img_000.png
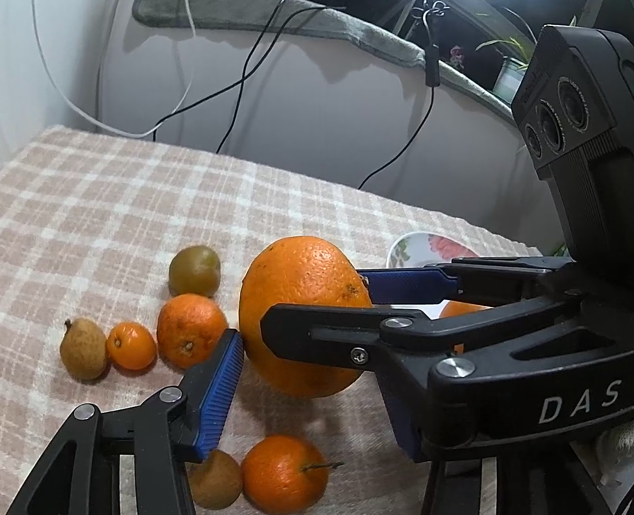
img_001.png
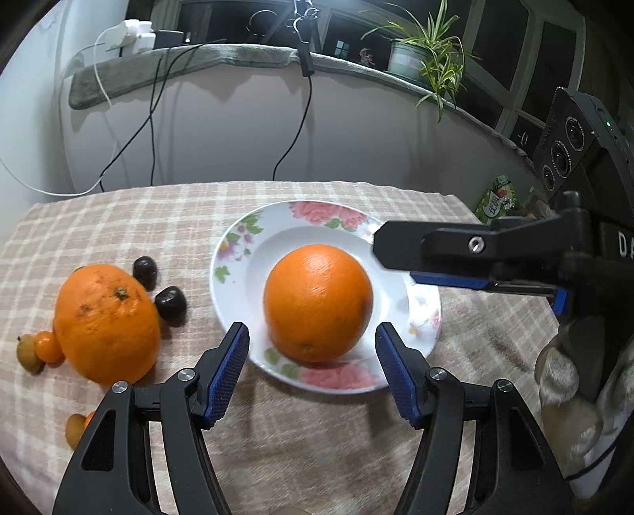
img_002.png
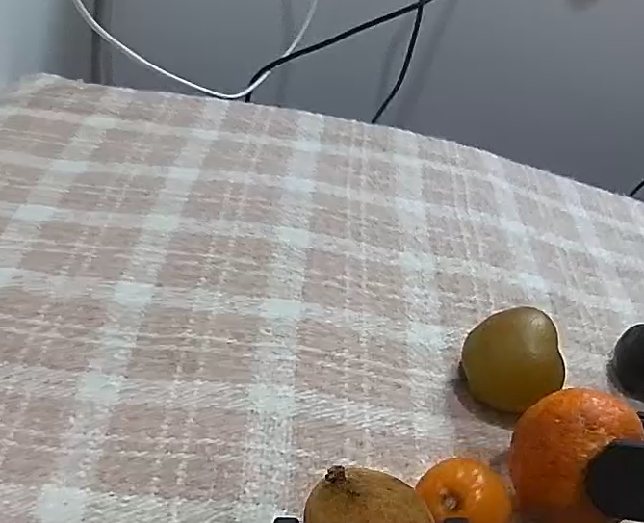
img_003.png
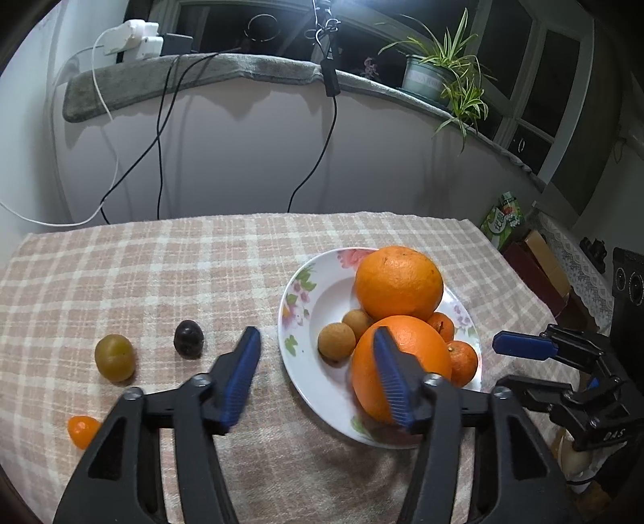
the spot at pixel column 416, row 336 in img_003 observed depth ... 13 cm
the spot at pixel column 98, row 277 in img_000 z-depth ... 16 cm
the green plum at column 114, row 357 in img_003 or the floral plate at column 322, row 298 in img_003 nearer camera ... the green plum
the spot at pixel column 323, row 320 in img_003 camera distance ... 19 cm
